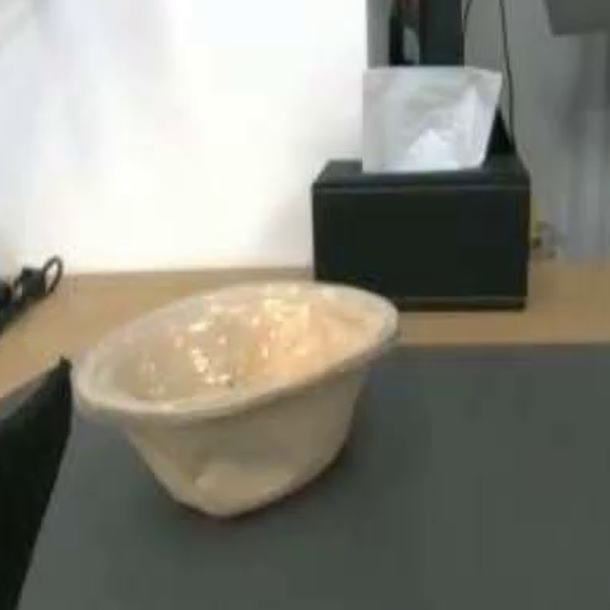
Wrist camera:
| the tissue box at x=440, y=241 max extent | 19.7 centimeters |
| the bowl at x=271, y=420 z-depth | 42.2 centimeters |
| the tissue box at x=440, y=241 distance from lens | 71.4 centimeters |
